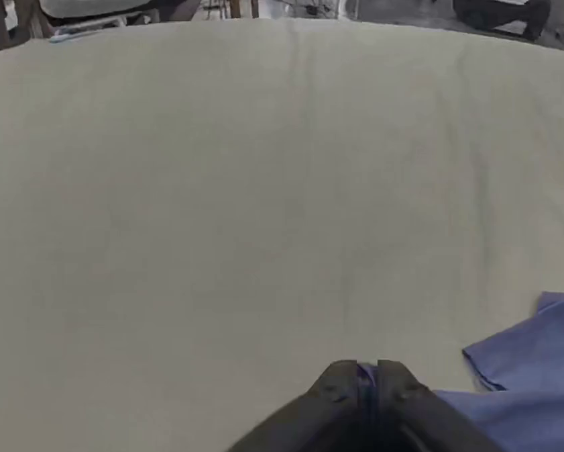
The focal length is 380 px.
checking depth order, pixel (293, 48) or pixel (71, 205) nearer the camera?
pixel (71, 205)
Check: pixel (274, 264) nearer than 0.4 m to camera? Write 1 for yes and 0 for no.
1
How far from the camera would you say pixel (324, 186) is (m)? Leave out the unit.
0.333
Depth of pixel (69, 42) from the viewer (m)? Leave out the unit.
0.713
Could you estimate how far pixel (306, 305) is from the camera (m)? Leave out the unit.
0.251
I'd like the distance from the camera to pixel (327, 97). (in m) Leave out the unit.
0.452
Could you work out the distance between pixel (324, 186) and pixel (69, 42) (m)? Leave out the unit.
0.738
